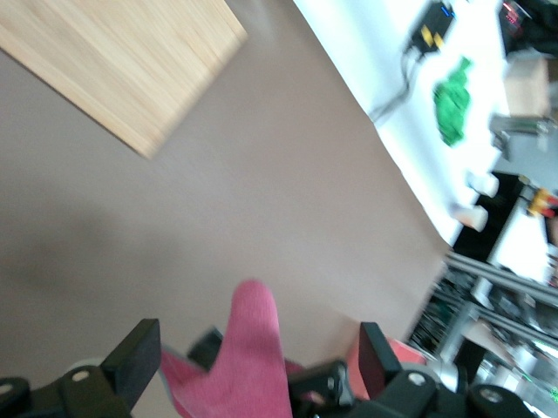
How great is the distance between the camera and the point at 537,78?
3.389 feet

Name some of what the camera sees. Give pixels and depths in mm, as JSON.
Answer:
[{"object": "cloth", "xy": [253, 357], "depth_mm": 237}]

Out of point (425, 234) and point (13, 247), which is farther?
point (425, 234)

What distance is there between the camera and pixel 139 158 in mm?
457

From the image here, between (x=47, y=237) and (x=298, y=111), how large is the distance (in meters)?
0.432

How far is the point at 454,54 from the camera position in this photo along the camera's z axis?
890 mm

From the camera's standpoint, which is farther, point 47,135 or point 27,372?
point 27,372

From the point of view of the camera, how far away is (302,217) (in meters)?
0.684

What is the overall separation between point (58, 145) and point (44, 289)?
18.3 centimetres

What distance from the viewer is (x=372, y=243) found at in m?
0.869

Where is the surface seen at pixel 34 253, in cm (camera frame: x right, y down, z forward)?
(-30.2, 5.0, 40.9)

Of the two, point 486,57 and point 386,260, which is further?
point 486,57

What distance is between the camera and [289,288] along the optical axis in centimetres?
71.1

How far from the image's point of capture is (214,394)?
0.742 ft

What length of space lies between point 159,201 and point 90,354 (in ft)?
0.793

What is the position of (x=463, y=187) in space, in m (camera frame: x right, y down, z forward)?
(0.612, -0.085, 1.131)

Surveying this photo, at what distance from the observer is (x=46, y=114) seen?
381 mm

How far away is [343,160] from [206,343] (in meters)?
0.518
